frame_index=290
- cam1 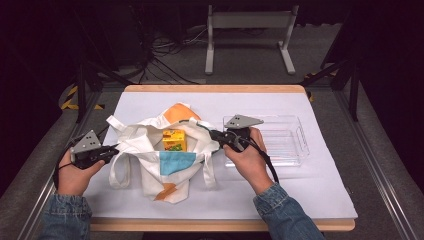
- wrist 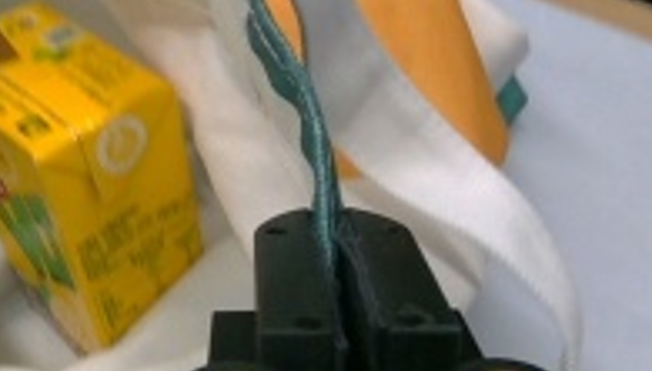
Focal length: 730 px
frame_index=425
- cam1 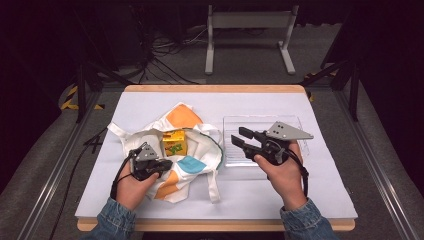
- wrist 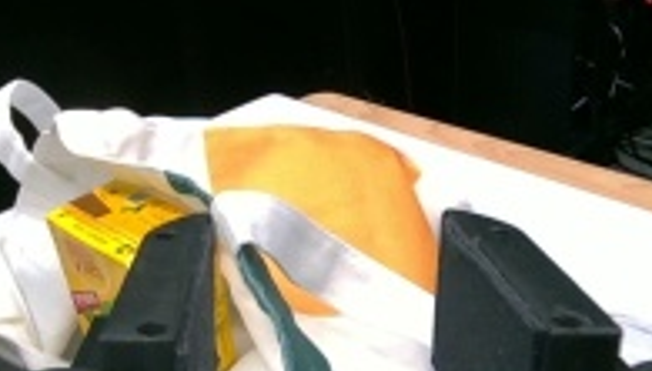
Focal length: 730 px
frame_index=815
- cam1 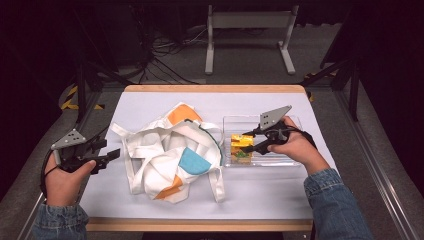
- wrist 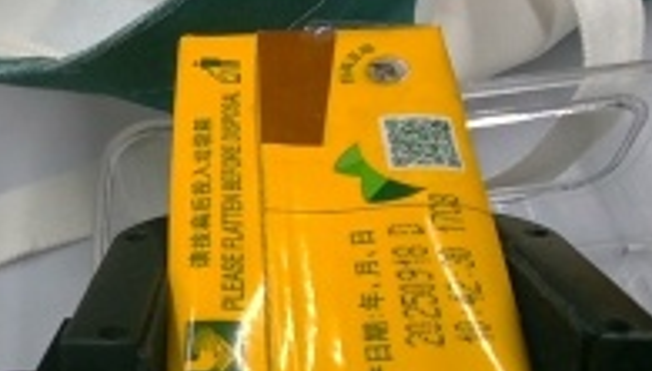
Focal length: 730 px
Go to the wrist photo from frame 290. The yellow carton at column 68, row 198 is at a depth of 169 millimeters.
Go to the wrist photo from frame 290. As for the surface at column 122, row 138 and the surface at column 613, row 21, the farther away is the surface at column 613, row 21.
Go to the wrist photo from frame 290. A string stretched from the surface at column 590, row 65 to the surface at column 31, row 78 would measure 283 millimeters.
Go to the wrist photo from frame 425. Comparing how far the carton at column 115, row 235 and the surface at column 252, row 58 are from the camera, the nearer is the carton at column 115, row 235.
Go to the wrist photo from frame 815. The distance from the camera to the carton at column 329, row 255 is 84 millimeters.
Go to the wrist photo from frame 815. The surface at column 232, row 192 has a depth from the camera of 90 millimeters.
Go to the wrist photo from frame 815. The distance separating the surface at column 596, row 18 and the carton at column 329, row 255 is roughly 140 millimeters.
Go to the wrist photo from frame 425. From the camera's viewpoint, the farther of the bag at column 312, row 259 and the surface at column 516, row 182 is the surface at column 516, row 182.
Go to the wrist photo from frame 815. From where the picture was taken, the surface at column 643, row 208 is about 237 millimeters away.
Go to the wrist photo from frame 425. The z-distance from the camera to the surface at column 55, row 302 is 322 millimeters.
